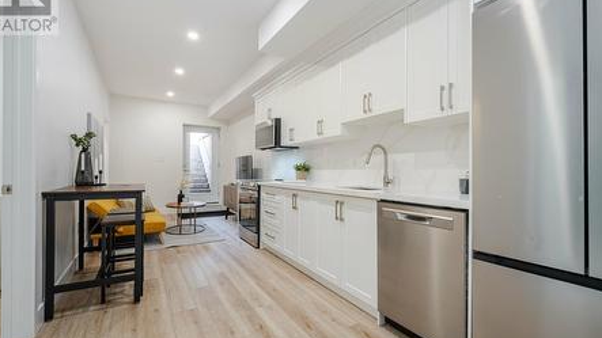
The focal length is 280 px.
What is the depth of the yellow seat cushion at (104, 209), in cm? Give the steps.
Edge pixels: (86, 207), (119, 206)
Physical size ≈ 39.8 cm
Size in pixels = sqrt((119 - 86)^2 + (207 - 206)^2) = 33 px
Depth = focal length * physical size / size in pixels = 280 * 39.8 / 33 = 337.7 cm
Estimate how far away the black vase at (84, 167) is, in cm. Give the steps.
Edge pixels: (84, 150), (84, 185)
Physical size ≈ 33.7 cm
Size in pixels = 185 - 150 = 35 px
Depth = focal length * physical size / size in pixels = 280 * 33.7 / 35 = 269.6 cm
